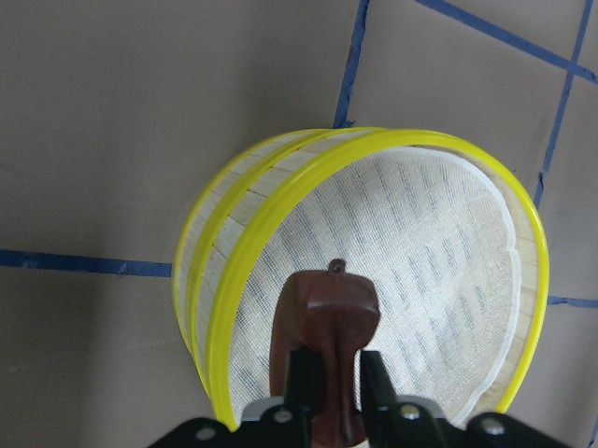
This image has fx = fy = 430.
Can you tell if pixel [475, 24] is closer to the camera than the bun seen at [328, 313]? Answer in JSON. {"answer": false}
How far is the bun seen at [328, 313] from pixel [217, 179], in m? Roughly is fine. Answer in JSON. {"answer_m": 0.17}
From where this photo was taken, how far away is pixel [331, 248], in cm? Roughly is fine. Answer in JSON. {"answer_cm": 24}
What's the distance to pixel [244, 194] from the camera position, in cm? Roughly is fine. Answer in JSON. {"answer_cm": 23}
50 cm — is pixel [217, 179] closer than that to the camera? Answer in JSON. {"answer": true}
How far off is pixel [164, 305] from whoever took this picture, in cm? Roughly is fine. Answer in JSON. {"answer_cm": 30}
